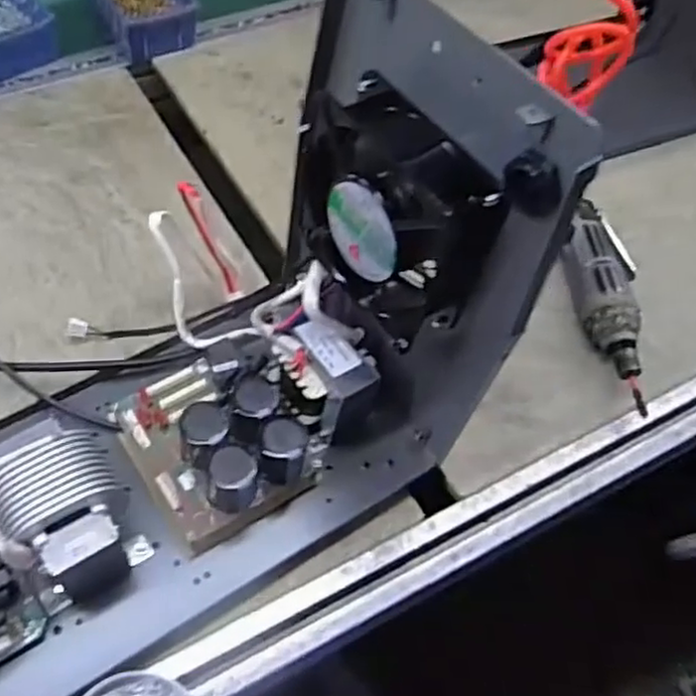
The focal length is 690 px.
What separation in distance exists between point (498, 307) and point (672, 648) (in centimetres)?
108.6

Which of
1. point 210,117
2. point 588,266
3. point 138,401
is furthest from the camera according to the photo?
point 210,117

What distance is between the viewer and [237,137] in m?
0.731

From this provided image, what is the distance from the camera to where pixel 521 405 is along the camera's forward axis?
0.571 metres

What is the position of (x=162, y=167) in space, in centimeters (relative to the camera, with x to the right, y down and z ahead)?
(-19.0, -18.4, 68.0)

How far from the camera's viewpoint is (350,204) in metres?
0.402

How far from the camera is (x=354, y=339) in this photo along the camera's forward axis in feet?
1.632

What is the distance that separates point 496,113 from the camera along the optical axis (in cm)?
33.7

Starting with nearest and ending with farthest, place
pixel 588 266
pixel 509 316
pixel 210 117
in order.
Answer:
pixel 509 316, pixel 588 266, pixel 210 117

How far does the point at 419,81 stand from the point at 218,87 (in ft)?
1.549

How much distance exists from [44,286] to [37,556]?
275mm

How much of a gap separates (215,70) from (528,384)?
0.507 m

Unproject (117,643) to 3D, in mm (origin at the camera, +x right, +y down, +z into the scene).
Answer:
(-152, 195, 435)

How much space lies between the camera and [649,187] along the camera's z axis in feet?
2.498

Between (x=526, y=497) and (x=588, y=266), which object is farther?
(x=588, y=266)

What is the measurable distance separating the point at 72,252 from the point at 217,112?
24.6 cm

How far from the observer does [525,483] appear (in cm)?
54.5

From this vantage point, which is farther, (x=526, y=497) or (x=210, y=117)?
(x=210, y=117)

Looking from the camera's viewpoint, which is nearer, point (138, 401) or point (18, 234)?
point (138, 401)

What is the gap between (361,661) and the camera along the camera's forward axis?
110.9 centimetres

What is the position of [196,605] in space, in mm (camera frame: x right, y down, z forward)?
(-103, 173, 452)

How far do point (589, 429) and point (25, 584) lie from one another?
1.444 feet

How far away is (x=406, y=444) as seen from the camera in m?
0.542
